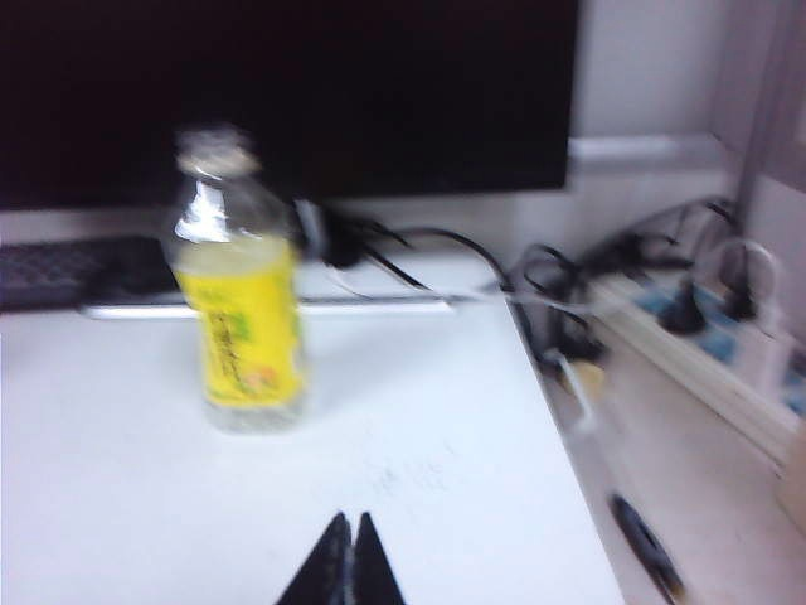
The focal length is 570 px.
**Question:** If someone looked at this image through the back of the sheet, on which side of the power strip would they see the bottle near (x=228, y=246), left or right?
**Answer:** Right

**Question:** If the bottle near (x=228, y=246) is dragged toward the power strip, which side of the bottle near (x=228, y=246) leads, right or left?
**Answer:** Right

